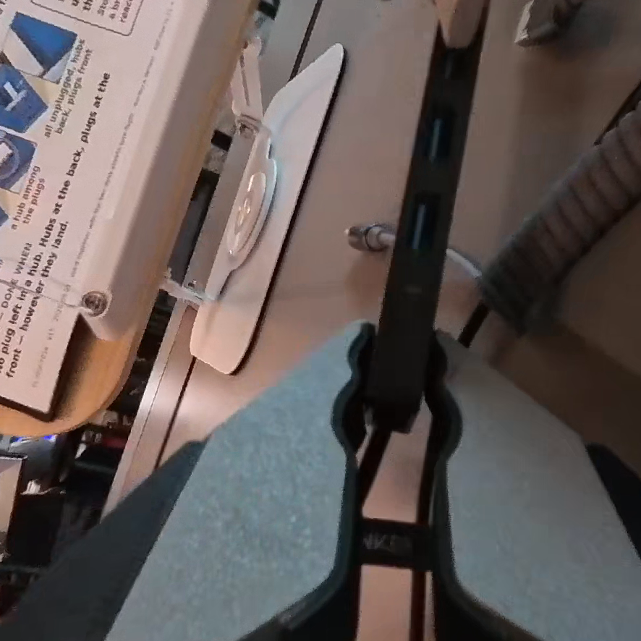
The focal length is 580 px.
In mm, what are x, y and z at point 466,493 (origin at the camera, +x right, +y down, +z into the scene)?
(22, 26, 81)

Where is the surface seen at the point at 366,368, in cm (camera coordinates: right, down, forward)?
(1.0, 1.1, 12.2)

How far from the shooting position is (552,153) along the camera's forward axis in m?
0.17

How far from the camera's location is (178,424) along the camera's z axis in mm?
476

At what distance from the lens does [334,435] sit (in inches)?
3.74

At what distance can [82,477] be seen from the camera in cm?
219.3

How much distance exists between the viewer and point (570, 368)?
13.8 centimetres

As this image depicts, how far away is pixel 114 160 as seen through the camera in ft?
1.02

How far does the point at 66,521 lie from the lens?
207.3cm

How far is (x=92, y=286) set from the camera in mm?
289

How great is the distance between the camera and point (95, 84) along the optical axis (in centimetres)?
31.9
